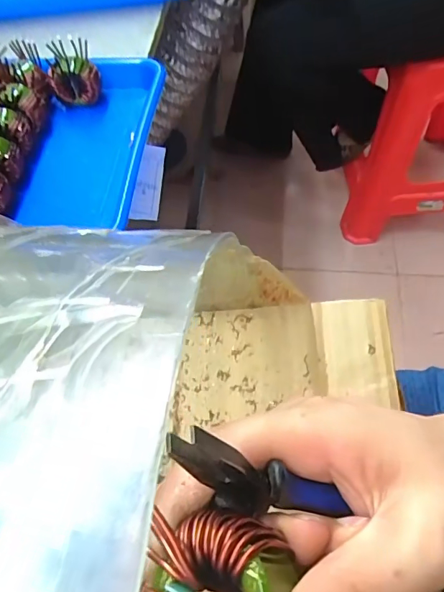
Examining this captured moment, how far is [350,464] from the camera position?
0.156 meters

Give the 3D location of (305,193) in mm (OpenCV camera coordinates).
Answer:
(245, -299, 1323)

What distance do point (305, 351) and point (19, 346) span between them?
0.223 metres

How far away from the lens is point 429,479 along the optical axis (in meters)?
0.153

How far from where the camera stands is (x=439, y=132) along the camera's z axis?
1315 millimetres

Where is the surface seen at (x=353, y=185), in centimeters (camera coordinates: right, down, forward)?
(34.5, -29.2, 119.0)

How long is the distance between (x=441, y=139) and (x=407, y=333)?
63.8 centimetres

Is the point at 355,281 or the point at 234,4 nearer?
the point at 234,4

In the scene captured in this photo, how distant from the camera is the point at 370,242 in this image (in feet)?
3.968

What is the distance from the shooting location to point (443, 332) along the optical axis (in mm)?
1070

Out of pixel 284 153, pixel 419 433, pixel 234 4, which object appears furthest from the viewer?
pixel 284 153

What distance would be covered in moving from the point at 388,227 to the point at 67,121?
3.158ft

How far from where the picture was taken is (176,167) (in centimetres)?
150.7

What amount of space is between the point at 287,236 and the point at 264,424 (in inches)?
49.18

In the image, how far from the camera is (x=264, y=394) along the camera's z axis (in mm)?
282

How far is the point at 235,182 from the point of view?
58.28 inches

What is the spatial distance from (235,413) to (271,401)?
0.081ft

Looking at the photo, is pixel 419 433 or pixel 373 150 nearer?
pixel 419 433

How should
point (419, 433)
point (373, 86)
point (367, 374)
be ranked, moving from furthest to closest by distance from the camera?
1. point (373, 86)
2. point (367, 374)
3. point (419, 433)

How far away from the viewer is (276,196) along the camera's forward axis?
4.764 ft

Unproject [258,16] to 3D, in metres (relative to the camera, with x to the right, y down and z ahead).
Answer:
(0.073, -0.559, 0.908)

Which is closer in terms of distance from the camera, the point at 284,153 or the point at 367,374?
the point at 367,374

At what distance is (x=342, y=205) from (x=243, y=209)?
0.336 metres
